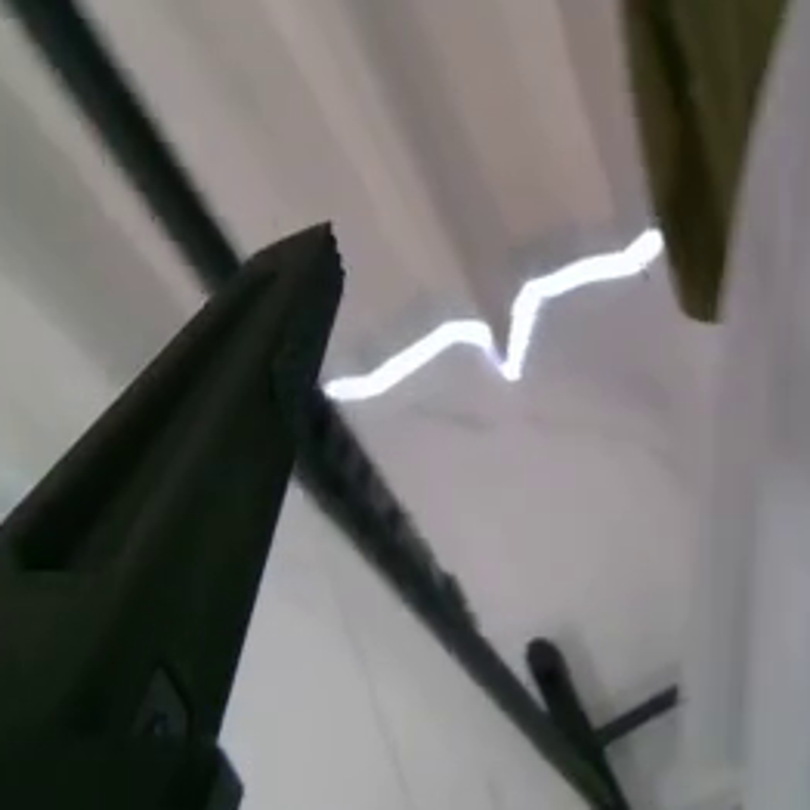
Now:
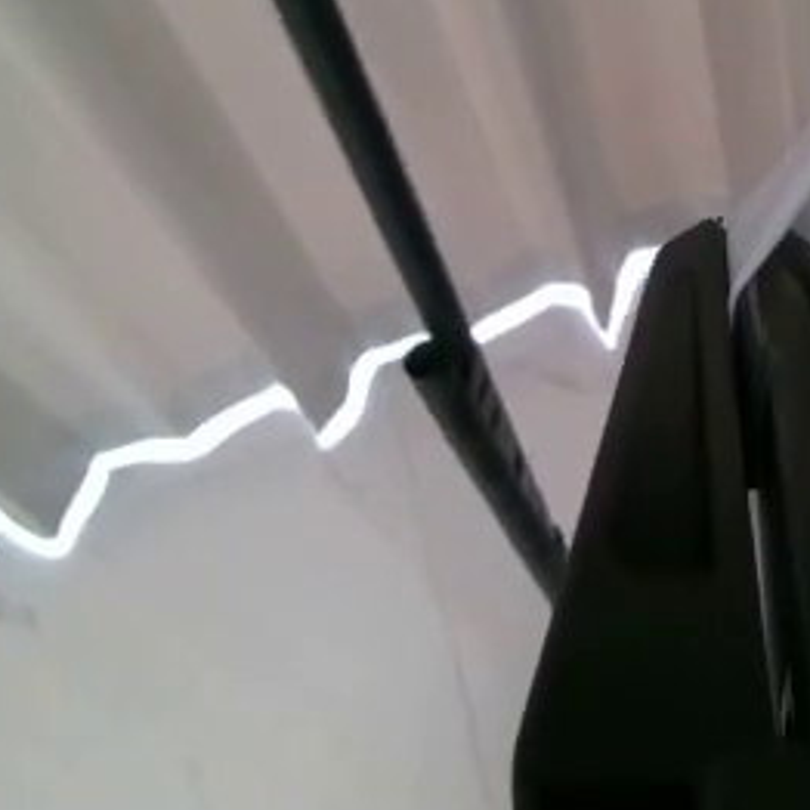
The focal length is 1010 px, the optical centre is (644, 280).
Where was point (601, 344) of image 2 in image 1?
[501, 377]
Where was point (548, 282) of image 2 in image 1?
[445, 321]
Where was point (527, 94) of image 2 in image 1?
[400, 137]
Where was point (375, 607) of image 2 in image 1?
[294, 672]
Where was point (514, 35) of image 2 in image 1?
[381, 79]
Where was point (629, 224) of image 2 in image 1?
[519, 255]
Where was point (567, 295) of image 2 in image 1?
[466, 331]
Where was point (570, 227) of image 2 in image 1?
[458, 263]
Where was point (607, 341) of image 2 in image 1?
[507, 373]
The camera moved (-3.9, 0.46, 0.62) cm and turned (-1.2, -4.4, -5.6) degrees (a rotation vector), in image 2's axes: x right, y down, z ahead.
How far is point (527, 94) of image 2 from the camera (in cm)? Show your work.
Same point in image 1: (400, 137)
Lens distortion: small
With the camera's turn undone = (400, 137) rotated by (1.2, 4.4, 5.6) degrees = (496, 99)
Shift in x = 496 - 527 = -31 px
Pixels from centre = 496 - 644 = -148 px
Depth = (focal length · move right - pixels from centre · move ahead) / shift = (1010 · (-3.9) - (-148) · 0.62) / (-31) = (-3939 - (-91.76)) / (-31) = -3847.24 / (-31) = 124.1 cm
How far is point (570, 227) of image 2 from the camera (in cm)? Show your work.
Same point in image 1: (458, 263)
Lens distortion: small
With the camera's turn undone = (458, 263) rotated by (1.2, 4.4, 5.6) degrees = (541, 228)
Shift in x = 541 - 570 = -29 px
Pixels from centre = 541 - 644 = -103 px
Depth = (focal length · move right - pixels from centre · move ahead) / shift = (1010 · (-3.9) - (-103) · 0.62) / (-29) = (-3939 - (-63.86)) / (-29) = -3875.14 / (-29) = 133.6 cm
